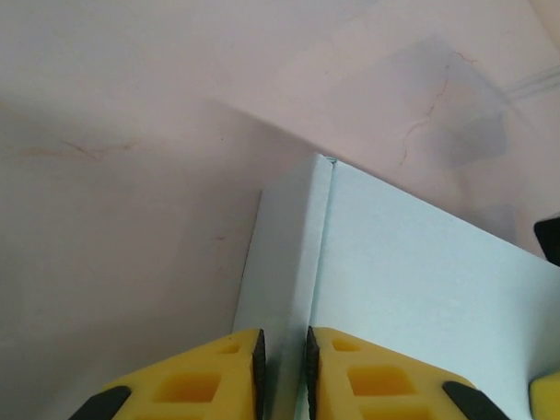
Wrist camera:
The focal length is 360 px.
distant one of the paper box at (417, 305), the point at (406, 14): the point at (406, 14)
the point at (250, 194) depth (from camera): 5.4 inches
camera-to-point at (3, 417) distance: 3.2 inches
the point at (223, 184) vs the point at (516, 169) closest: the point at (223, 184)
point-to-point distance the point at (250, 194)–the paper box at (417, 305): 2.7 inches
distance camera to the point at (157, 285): 4.3 inches
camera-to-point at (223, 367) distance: 2.8 inches
